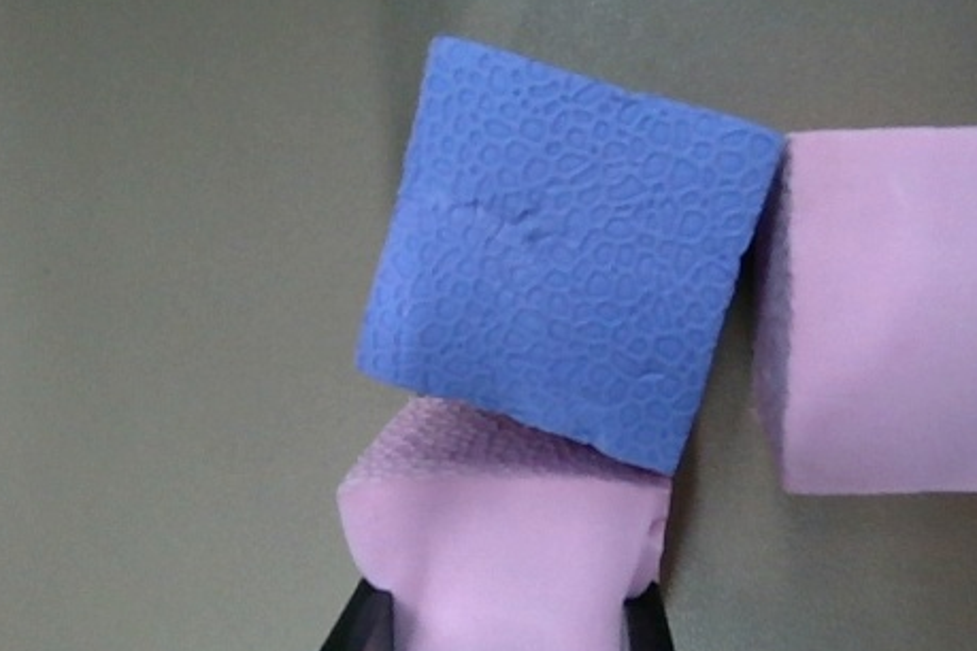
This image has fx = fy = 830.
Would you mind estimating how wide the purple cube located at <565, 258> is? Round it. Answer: 6 centimeters
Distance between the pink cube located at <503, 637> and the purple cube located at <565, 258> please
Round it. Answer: 7 centimeters
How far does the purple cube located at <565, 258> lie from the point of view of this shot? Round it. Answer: 14 centimeters
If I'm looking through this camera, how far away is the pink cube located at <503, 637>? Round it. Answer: 14 centimeters
